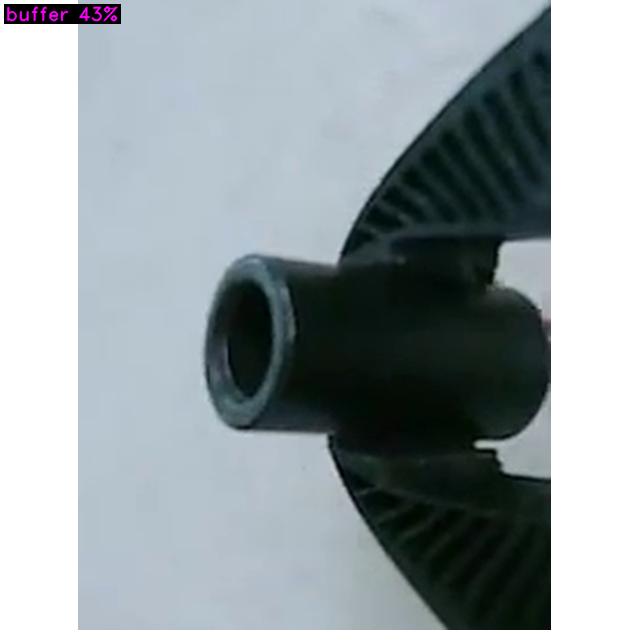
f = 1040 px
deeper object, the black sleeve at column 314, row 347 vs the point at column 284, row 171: the point at column 284, row 171
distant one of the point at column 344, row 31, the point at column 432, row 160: the point at column 344, row 31
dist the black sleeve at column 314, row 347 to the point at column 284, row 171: 6.1 in
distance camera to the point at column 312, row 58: 10.5 in
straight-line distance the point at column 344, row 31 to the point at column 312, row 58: 0.4 in
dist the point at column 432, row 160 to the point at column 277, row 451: 6.0 in
